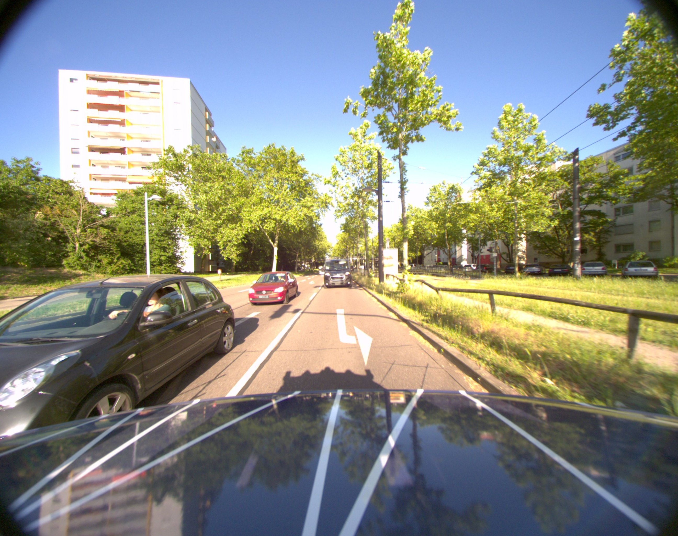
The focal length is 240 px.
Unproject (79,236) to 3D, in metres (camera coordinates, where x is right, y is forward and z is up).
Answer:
(-20.95, 19.11, 2.71)

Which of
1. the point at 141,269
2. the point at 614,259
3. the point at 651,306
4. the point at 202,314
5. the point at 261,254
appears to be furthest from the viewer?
the point at 261,254

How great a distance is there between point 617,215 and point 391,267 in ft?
141

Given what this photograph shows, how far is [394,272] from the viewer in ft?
61.2

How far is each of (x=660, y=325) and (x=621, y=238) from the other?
1862 inches

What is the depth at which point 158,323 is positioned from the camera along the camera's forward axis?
3166mm

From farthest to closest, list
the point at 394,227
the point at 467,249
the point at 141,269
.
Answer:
the point at 467,249, the point at 394,227, the point at 141,269

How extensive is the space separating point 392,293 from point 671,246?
45086 millimetres

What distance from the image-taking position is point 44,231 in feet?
59.5

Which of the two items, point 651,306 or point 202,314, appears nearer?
point 202,314

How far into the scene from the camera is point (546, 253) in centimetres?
4776

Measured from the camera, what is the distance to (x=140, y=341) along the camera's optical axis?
250cm

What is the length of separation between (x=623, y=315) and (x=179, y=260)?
35.3 m

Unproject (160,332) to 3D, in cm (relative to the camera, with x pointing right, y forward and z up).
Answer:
(-202, 268, -70)

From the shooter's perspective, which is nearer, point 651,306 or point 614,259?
point 651,306

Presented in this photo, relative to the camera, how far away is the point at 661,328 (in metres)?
5.12

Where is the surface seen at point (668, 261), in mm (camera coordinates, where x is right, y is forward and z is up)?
(38728, 28131, 1053)

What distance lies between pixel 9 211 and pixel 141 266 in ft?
28.9

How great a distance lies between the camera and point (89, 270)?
63.8 feet

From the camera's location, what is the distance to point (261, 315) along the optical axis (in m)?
8.82

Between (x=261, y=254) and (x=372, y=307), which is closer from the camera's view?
(x=372, y=307)

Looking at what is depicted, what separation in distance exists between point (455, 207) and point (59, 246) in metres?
39.0

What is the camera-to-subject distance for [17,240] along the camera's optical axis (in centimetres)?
1732
